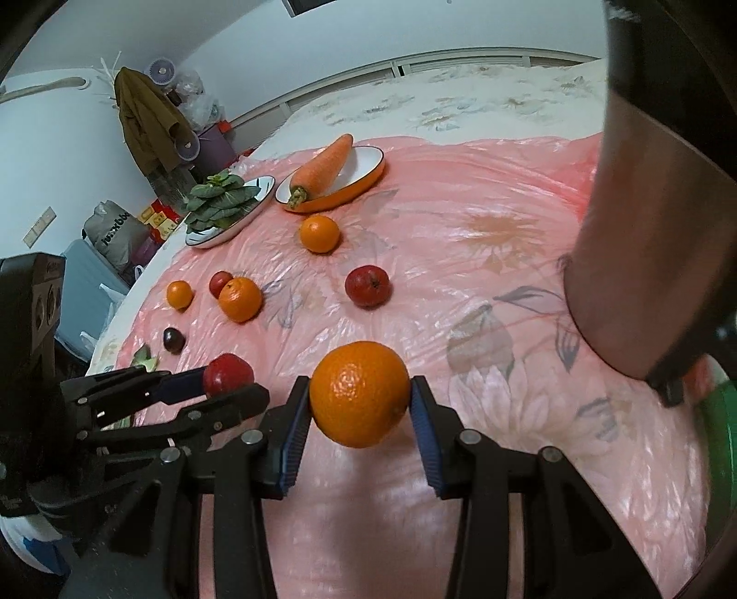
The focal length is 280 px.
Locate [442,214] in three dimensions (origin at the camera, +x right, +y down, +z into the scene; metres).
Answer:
(0.079, -0.092, 0.258)

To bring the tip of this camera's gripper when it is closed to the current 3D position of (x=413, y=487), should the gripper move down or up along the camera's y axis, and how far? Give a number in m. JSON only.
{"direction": "down", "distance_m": 0.059}

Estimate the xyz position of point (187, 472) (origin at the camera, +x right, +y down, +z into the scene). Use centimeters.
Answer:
(-5.0, 4.7, 6.0)

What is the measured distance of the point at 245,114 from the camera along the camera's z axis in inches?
62.64

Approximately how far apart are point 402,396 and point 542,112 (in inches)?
23.94

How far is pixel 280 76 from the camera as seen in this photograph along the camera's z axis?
1.346 meters

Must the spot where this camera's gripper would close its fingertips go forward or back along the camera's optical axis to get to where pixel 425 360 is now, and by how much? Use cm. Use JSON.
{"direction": "forward", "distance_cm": 4.6}

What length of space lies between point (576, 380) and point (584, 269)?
2.98 inches

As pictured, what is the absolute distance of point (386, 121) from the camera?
0.511 m

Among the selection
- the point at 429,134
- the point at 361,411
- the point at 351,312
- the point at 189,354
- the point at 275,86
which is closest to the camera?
the point at 361,411

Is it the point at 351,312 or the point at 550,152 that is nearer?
the point at 351,312

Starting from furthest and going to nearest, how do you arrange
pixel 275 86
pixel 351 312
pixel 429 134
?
pixel 275 86, pixel 429 134, pixel 351 312

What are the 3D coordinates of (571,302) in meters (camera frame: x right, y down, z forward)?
(0.156, -0.005, 0.167)

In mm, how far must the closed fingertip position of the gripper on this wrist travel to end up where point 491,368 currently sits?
83

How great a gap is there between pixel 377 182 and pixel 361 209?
0.063m

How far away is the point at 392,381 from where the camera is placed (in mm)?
101

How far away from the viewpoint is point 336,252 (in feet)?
0.916

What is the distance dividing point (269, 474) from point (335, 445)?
10.1 centimetres

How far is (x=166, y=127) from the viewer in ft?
3.504

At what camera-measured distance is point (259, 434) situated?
7.6 centimetres

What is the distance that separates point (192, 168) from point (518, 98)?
1.989 m

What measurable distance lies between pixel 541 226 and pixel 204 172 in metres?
2.142

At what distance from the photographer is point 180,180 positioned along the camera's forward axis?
145.7cm

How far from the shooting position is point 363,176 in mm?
328

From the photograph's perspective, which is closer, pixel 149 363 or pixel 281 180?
pixel 149 363

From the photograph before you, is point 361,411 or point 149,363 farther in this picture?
point 149,363

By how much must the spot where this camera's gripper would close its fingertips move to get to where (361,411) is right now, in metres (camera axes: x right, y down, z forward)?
(-0.001, 0.000, -0.033)
